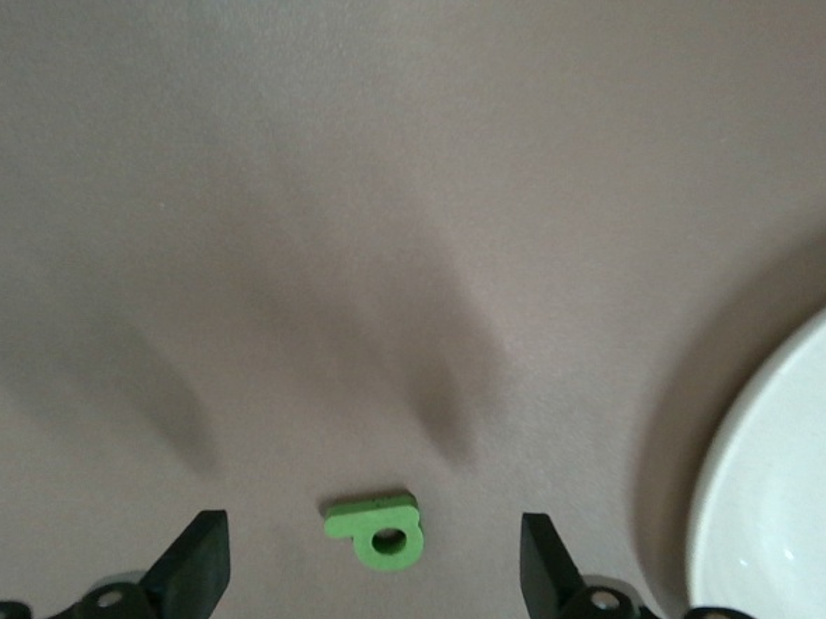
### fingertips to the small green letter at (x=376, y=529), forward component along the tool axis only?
The small green letter at (x=376, y=529): 1.3 centimetres.

